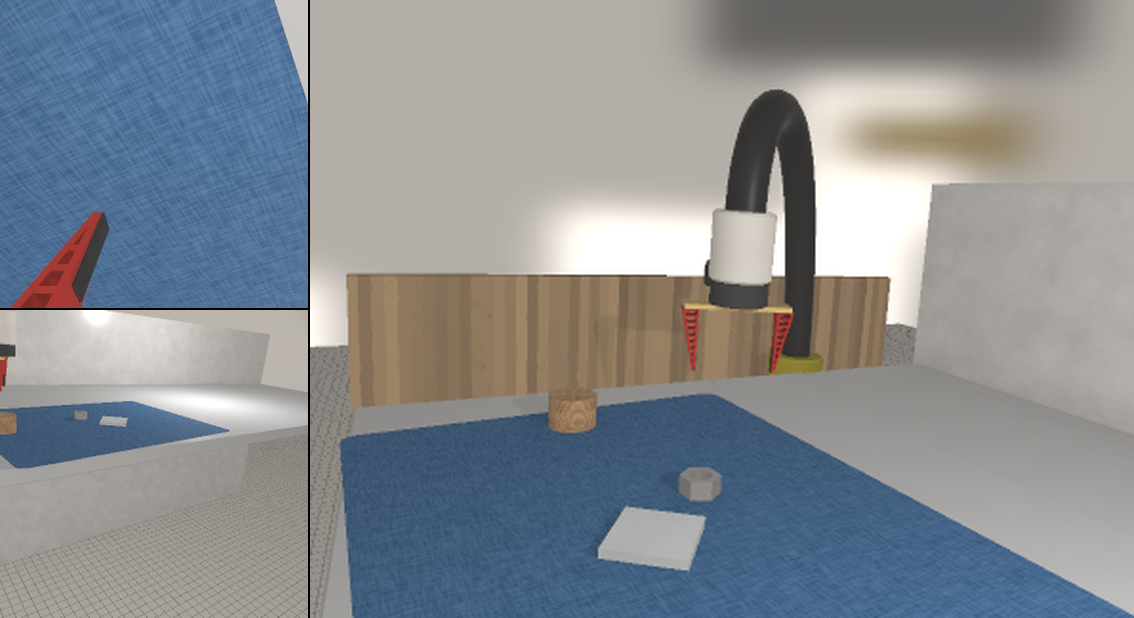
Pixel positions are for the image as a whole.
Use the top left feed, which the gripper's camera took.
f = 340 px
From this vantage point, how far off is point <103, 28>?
15.8 centimeters

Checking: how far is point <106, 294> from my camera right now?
25.8 centimeters

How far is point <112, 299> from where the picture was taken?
26.0 centimeters

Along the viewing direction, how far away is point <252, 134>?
16.9 centimeters

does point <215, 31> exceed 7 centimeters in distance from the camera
yes

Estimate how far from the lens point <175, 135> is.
17.8 centimeters

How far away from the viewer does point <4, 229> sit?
23.7 centimeters

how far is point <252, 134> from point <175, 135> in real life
4.0 centimeters

